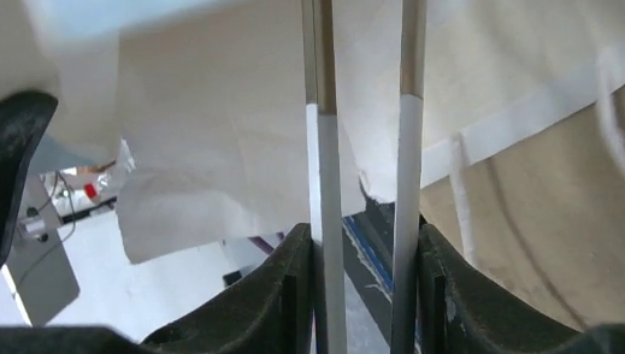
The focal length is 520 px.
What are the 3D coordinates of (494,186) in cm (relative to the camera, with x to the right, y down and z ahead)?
(7.3, 0.4, 20.3)

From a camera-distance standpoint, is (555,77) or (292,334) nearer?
(292,334)

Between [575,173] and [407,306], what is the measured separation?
82mm

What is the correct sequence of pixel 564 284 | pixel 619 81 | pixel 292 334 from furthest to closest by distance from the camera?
pixel 564 284, pixel 619 81, pixel 292 334

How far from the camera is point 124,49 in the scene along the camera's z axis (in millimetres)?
195

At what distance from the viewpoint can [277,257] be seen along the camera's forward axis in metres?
0.116

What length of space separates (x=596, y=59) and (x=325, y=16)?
0.080 m

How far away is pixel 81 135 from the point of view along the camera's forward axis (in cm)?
19.7

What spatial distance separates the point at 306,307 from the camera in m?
0.110

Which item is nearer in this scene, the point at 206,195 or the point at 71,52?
the point at 71,52

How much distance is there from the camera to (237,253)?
0.782 metres

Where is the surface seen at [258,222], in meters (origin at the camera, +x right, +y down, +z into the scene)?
(-0.023, 0.019, 0.229)

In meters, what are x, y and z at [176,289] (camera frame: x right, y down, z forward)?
(-0.704, 0.591, 2.820)

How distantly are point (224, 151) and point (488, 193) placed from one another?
11.0cm

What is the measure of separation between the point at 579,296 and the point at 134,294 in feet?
9.556

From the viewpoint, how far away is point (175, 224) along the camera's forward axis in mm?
221

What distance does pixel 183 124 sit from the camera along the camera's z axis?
21.3 cm

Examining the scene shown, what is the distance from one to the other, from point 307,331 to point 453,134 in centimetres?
13.3

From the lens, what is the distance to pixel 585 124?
152mm

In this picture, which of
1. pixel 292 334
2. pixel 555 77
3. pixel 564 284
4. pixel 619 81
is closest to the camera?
pixel 292 334

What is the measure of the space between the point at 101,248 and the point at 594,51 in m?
3.169

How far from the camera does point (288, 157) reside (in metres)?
0.226

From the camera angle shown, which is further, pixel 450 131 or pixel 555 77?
pixel 450 131
